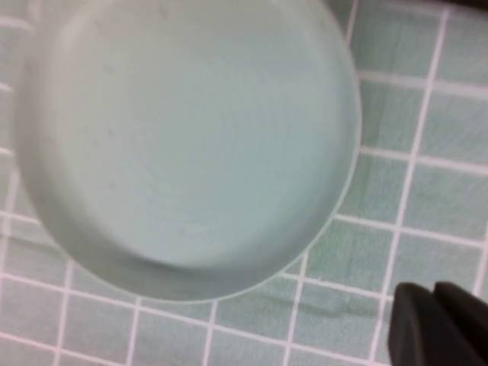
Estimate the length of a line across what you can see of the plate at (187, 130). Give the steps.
Real span ≈ 24.0 cm
Edge pixels: (16, 150), (357, 150)
Span in the image = 357 - 16 = 341 px
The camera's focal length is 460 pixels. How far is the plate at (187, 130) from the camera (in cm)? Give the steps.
Distance from the camera = focal length × real span / span in the image = 460 × 24.0 / 341 = 32.4 cm
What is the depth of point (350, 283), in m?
0.32
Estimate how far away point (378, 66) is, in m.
0.31
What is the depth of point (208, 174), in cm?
32.1
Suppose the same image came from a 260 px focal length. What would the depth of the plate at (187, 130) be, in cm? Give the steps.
Distance from the camera = focal length × real span / span in the image = 260 × 24.0 / 341 = 18.3 cm
